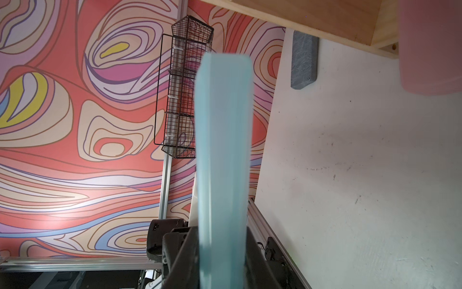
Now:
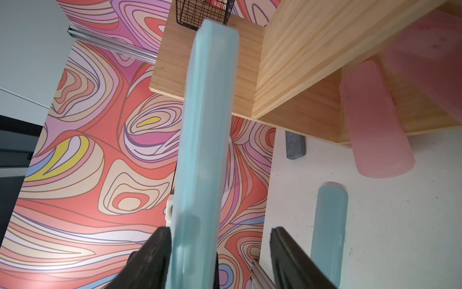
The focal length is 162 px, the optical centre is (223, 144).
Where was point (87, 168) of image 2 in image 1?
[54, 112]
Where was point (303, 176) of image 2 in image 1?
[309, 109]
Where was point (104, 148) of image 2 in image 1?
[67, 87]
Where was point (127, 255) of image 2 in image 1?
[121, 198]
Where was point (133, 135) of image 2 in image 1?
[99, 70]
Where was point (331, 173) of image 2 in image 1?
[350, 102]
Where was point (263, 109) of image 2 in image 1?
out of view
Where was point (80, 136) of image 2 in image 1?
[33, 73]
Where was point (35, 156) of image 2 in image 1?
out of view
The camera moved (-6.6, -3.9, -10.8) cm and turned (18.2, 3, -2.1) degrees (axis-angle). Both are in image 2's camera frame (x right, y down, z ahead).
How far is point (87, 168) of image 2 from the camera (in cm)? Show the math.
In image 1: (54, 112)
Lens distortion: small
With the camera's turn undone = (54, 112) rotated by (-18.2, -3, 2.1) degrees = (39, 157)
Shift in x = 39 - 87 = -48 px
Pixels from centre = 39 - 223 = -184 px
Depth = (focal length · move right - pixels from centre · move ahead) / shift = (162 · (-6.6) - (-184) · (-10.8)) / (-48) = (-1069.2 - 1987.2) / (-48) = -3056.4 / (-48) = 63.7 cm
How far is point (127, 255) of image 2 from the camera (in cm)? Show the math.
In image 1: (121, 198)
Lens distortion: small, but non-square pixels can throw off triangulation
Depth ≈ 62.5 cm
